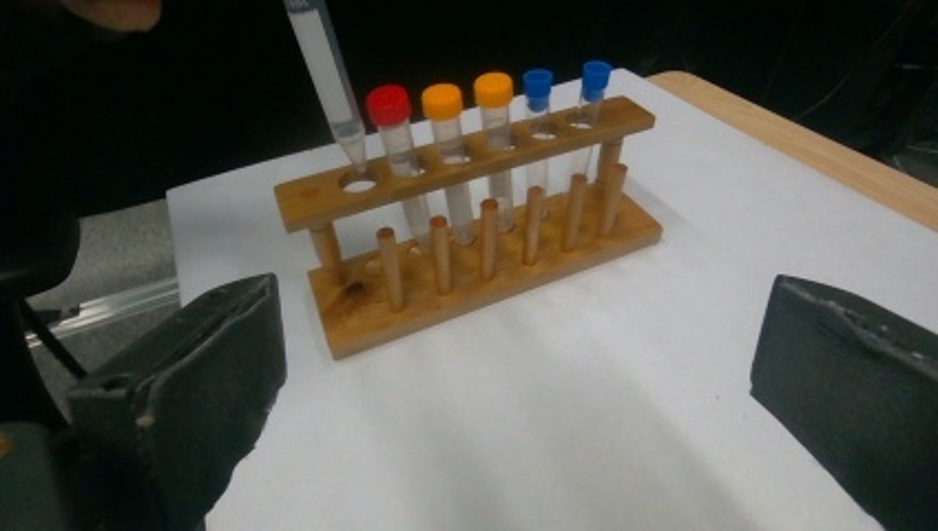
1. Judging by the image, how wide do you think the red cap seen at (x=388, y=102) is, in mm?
20 mm
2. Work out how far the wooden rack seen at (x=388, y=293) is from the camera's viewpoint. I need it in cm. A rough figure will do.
28 cm
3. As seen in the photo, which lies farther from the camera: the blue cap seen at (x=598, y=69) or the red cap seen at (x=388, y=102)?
The blue cap
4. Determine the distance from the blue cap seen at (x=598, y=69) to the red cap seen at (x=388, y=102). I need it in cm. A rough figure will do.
13 cm
